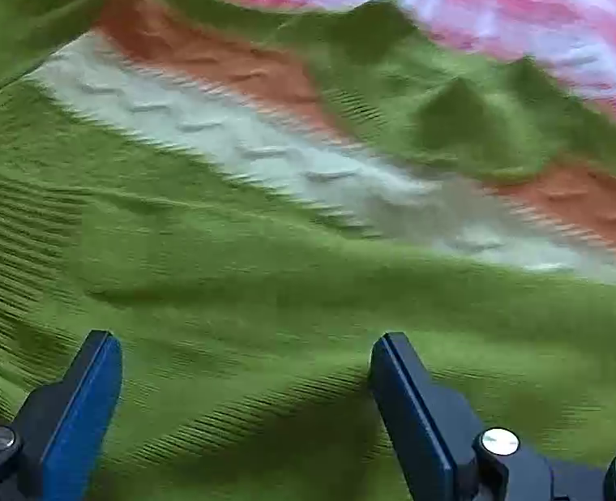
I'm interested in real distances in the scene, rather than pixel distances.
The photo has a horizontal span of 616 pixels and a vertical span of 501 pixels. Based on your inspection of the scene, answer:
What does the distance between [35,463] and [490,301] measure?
0.412 ft

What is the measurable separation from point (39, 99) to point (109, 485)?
14.8cm

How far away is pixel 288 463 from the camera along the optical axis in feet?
0.361

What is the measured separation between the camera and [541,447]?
0.120 m

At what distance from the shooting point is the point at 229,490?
0.106m

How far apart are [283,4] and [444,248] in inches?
6.69

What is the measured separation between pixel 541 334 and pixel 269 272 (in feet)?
0.279

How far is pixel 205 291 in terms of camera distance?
0.439ft

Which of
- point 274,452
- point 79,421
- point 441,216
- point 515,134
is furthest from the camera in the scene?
point 515,134

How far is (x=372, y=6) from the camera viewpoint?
0.230 metres

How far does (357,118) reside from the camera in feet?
0.635

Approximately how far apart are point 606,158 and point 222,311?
18.4 centimetres

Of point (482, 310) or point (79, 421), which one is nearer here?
point (79, 421)

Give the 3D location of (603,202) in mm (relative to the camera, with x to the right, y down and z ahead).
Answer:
(127, -18, 185)

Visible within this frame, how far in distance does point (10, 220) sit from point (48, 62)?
0.090 m

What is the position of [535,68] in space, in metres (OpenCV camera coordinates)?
(0.118, -0.088, 0.223)

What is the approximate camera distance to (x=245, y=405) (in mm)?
112

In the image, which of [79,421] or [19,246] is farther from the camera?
[19,246]

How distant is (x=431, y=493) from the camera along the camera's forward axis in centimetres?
7.7

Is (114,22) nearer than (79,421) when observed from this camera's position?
No

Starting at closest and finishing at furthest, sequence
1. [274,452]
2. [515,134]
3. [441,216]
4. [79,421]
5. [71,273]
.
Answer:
[79,421] → [274,452] → [71,273] → [441,216] → [515,134]

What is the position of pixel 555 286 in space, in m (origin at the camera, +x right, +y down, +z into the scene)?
(0.081, 0.013, 0.149)

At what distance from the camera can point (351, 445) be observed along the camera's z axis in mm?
112
